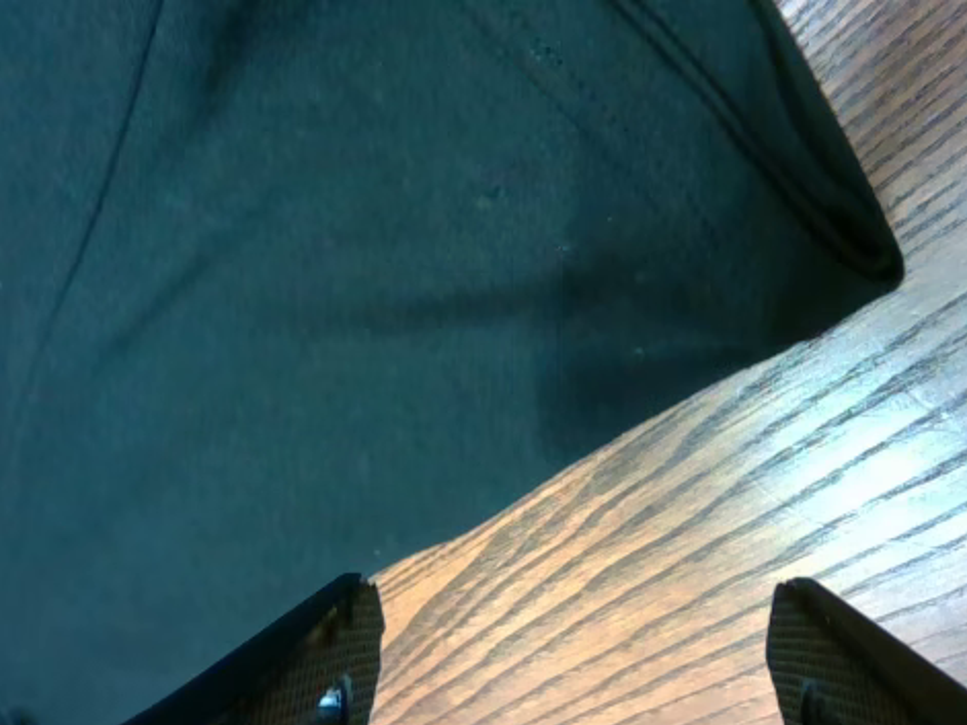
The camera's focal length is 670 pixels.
* **claw alignment to the black cloth @ (333, 268) (cm):** 5 to the left / 3 up
* **forward reach from fingertips to the black cloth @ (333, 268) (cm):** 7
